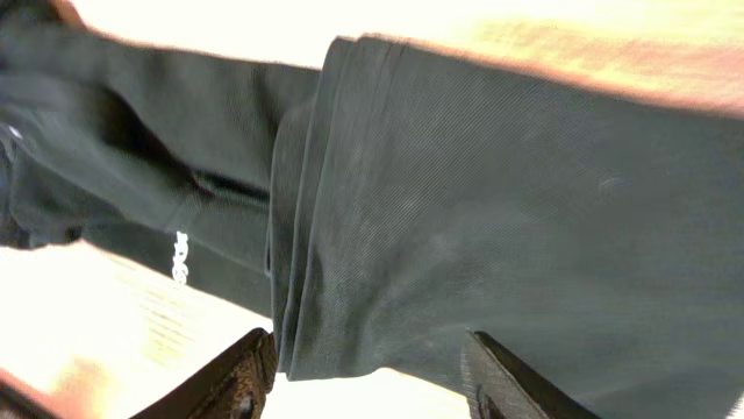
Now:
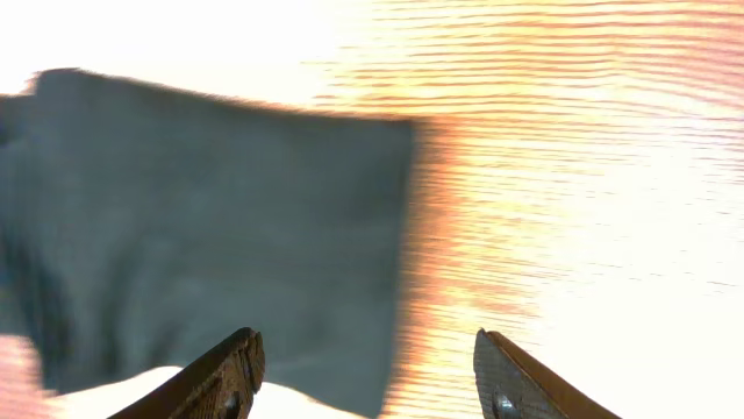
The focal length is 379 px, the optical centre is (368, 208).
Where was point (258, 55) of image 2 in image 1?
[453, 19]
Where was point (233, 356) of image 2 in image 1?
on the gripper
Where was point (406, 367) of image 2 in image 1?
hidden
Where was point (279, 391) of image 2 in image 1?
[386, 371]
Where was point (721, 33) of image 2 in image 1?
out of view
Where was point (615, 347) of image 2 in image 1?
out of view
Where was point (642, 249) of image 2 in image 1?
out of view
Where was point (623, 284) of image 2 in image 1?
out of view
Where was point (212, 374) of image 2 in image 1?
on the gripper
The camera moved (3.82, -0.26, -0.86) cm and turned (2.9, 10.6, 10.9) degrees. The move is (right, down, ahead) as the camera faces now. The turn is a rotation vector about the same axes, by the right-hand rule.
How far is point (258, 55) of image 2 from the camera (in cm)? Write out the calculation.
Match in image 1: (453, 19)
Lens distortion: small
With the camera's turn undone = (453, 19) rotated by (-2.9, -10.6, -10.9) degrees = (347, 39)
Shift in x = 347 − 258 = 89 px
Pixels from centre = 347 − 368 = -21 px
Depth = (focal length × move right − pixels from centre × move ahead) ÷ shift = (379 × 3.82 − (-21) × (-0.86)) ÷ 89 = (1447.78 − 18.06) ÷ 89 = 1429.72 ÷ 89 = 16.1 cm
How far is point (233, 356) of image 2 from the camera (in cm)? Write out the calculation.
Match in image 1: it moves with the camera, so can't triangulate
Depth ≈ 7.6 cm
